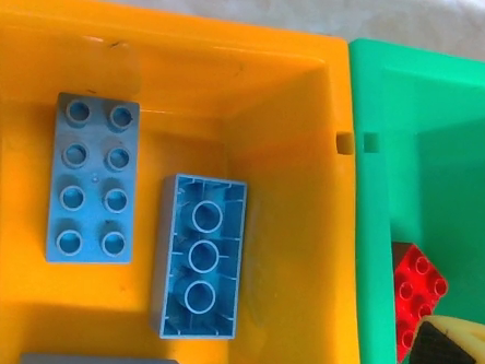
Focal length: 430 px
How much approach distance remains between the fingertips and the green bin at x=465, y=164?
A. 28.4 centimetres
B. 2.7 centimetres
C. 5.9 centimetres
D. 13.0 centimetres
D
Report fingertip-to-red lego at x=415, y=289 range.
A. 31.6 centimetres
B. 15.8 centimetres
C. 7.9 centimetres
D. 4.0 centimetres
B
Relative to the TCP, is the green bin at x=465, y=164 off to the right?
A. No
B. Yes
B
